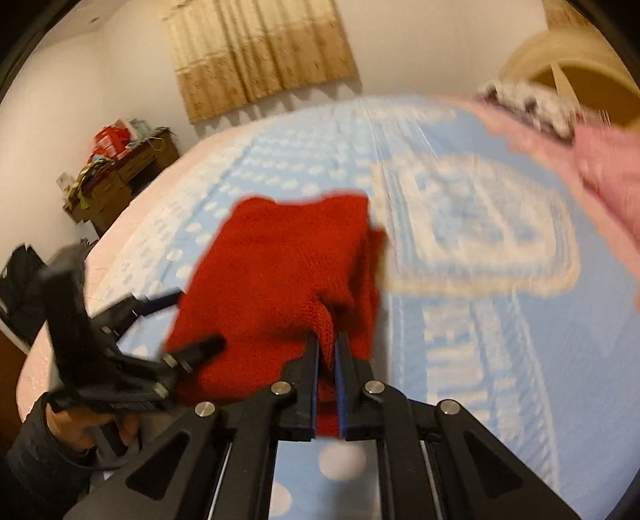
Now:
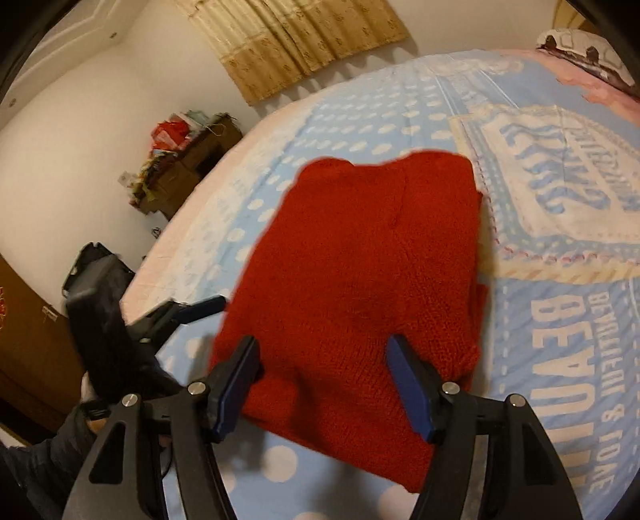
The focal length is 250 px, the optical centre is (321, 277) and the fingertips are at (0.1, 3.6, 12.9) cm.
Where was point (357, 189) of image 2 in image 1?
[279, 224]
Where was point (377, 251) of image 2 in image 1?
[291, 275]
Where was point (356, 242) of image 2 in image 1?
[276, 268]
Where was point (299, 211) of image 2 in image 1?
[232, 239]
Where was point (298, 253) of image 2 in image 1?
[231, 275]
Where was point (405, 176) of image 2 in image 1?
[317, 215]
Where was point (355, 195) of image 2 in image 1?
[278, 229]
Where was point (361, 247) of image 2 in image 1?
[280, 272]
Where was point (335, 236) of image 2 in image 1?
[260, 262]
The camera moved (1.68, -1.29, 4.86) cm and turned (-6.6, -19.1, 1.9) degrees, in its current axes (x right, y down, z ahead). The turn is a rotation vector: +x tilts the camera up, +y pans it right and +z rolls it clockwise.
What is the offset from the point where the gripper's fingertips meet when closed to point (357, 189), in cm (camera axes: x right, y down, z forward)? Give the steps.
Same point in image 1: (279, 224)
Lens distortion: too large to triangulate
Depth by eye ≈ 20.3 cm
Right of the camera ≈ 3.1 cm
Down from the camera ≈ -7.6 cm
From the fingertips = (right, down, depth) − fingertips = (3.1, -7.6, 20.3) − (0.1, 3.6, 12.9) = (3.0, -11.2, 7.4) cm
If I closed now, would that point be between the fingertips? no
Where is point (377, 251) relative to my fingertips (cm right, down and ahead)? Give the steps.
Same point in image 1: (291, 275)
Lens distortion: too large to triangulate
Depth by eye ≈ 15.1 cm
Right of the camera = (x − centre x) × depth ÷ focal length = (377 − 321) × 15.1 ÷ 250 = 3.4 cm
Down from the camera = (y − centre y) × depth ÷ focal length = (251 − 277) × 15.1 ÷ 250 = -1.6 cm
From the fingertips = (right, down, depth) − fingertips = (3.4, -1.6, 15.1) − (0.1, 3.6, 12.9) = (3.3, -5.2, 2.2) cm
If I closed now, would that point be between the fingertips? no
